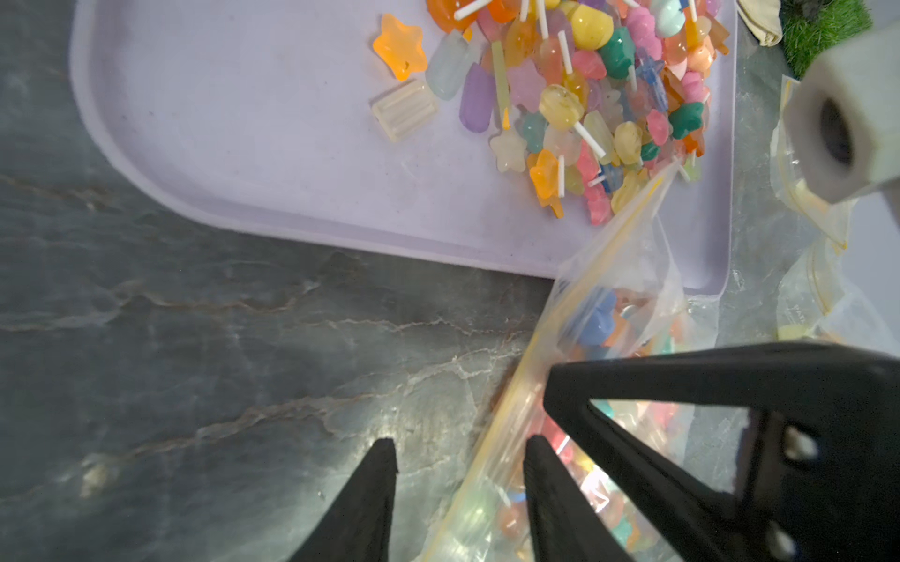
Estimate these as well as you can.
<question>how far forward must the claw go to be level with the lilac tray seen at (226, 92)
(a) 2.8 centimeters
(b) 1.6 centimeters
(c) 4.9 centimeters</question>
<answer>(c) 4.9 centimeters</answer>
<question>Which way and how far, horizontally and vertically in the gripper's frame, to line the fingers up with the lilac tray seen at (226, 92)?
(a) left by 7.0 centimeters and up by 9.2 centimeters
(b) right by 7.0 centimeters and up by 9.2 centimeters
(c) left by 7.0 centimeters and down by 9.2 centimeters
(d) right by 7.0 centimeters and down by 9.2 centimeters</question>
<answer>(a) left by 7.0 centimeters and up by 9.2 centimeters</answer>
